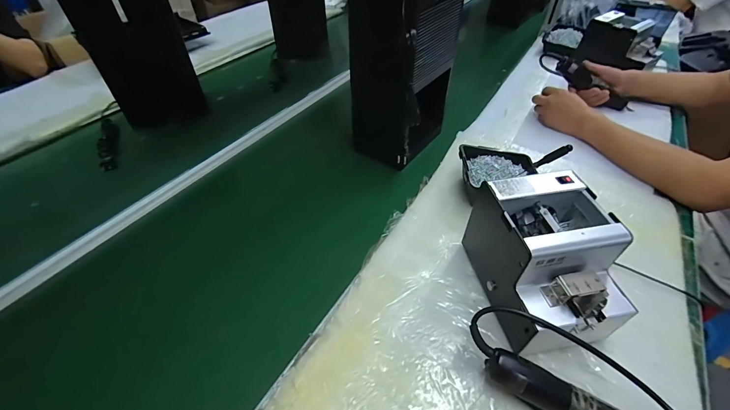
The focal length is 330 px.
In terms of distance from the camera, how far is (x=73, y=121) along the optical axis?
848 mm

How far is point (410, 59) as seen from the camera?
508 mm

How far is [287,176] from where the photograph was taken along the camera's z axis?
871mm

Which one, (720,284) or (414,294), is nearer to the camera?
(414,294)

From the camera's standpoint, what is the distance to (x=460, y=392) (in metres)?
0.386

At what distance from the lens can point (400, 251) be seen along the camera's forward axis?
1.729ft

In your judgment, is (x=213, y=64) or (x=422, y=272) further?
(x=213, y=64)

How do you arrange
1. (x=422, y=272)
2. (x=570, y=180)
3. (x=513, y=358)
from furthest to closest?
(x=422, y=272) > (x=570, y=180) > (x=513, y=358)

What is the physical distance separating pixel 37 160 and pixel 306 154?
61.4 centimetres

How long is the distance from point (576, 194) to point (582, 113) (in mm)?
397

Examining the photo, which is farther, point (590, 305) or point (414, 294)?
point (414, 294)

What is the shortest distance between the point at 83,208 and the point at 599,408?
0.845 metres

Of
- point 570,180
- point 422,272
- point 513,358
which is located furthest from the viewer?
point 422,272

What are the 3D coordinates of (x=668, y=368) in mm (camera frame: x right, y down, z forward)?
(372, 201, 408)

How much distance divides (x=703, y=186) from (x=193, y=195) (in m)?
1.005

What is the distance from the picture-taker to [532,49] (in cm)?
114.4

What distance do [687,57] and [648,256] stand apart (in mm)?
1111

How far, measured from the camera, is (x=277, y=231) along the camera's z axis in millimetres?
830

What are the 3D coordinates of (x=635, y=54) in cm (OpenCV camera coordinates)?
(74.2, -41.2, 91.2)

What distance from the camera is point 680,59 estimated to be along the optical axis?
118.2 centimetres

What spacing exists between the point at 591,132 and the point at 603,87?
0.218 meters

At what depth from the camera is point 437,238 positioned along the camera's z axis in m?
0.550

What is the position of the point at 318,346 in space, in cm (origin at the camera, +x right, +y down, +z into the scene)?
(-6.0, 18.3, 42.8)
